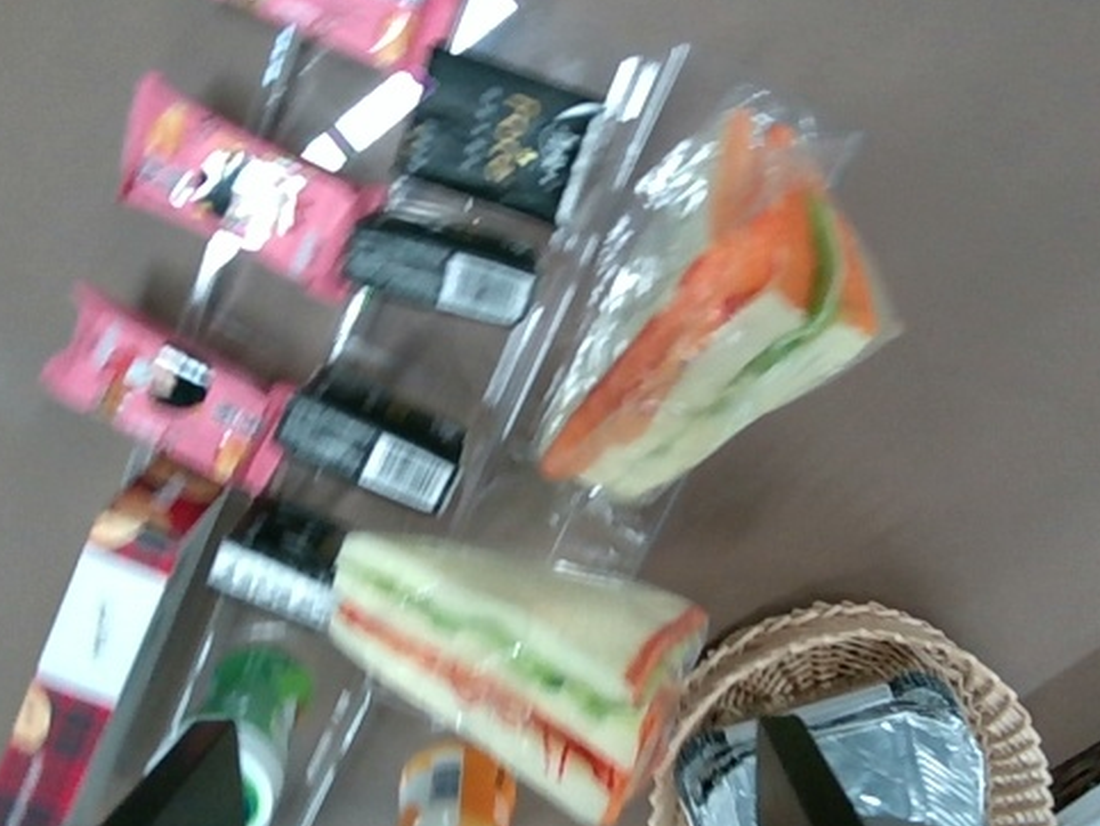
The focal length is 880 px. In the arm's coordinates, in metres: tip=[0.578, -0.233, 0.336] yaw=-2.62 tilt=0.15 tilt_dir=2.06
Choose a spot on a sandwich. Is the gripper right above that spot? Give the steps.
Sandwich: at (555, 667)
Where the gripper would land: (548, 349)
Gap right in the image ≈ 0.006 m
Gap up in the image ≈ -0.060 m
Image right, in the arm's axes = (cos(yaw), sin(yaw)) = (cos(-2.62), sin(-2.62)) = (-0.867, -0.498)
Image up, in the arm's axes = (-sin(yaw), cos(yaw)) = (0.498, -0.867)
Move = gap right × image right + gap up × image up = 0.006 × (-0.867, -0.498) + (-0.060) × (0.498, -0.867) = (-0.035, 0.049) m
New position = tip + move = (0.578, -0.233) + (-0.035, 0.049) = (0.543, -0.184) m
Length of the move = √((-0.035)² + 0.049²) = 0.060 m
Lined up (within 0.02 m)? 0.060 ≥ 0.02, so no
